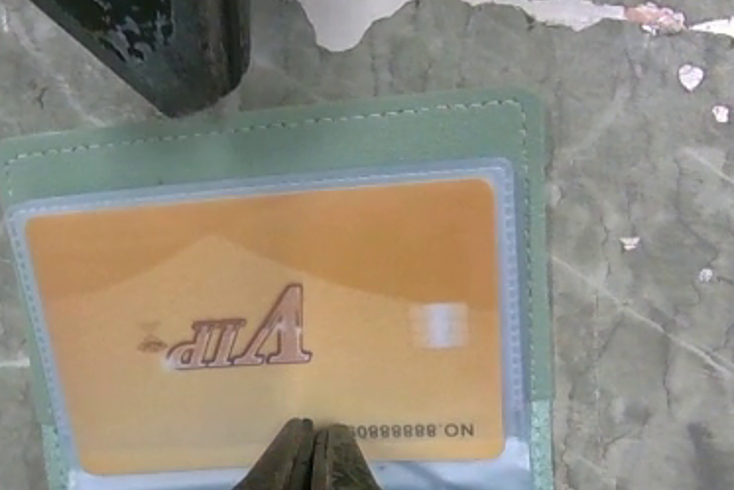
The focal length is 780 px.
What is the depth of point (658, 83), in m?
0.139
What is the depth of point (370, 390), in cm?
15.2
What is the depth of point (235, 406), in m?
0.156
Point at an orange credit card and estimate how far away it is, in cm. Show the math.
Pixel: (217, 319)
Edge pixels: (48, 336), (498, 317)
Apparent size = sqrt((498 - 48)^2 + (336 - 317)^2) = 450 px
True size ≈ 9.1 cm
Distance from the camera = focal length * true size / apparent size = 780 * 9.1 / 450 = 15.8 cm
